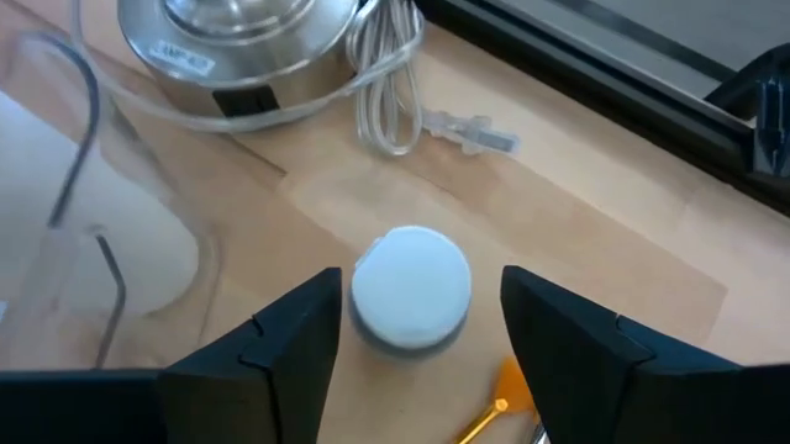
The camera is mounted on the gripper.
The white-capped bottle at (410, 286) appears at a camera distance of 89 mm.
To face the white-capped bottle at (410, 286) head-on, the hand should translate 7 mm to the left and 10 mm up.
